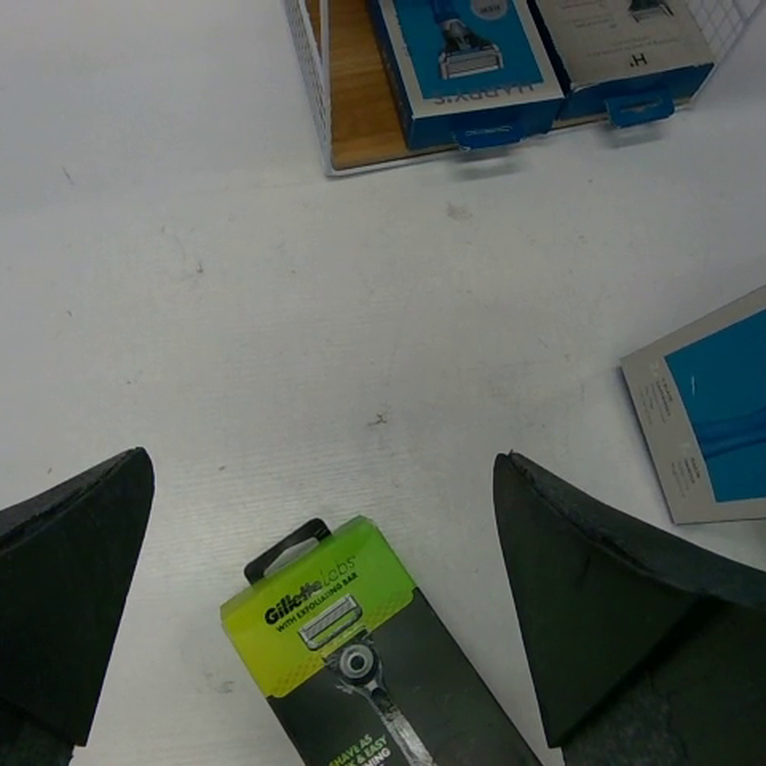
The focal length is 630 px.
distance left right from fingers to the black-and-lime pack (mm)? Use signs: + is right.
+17
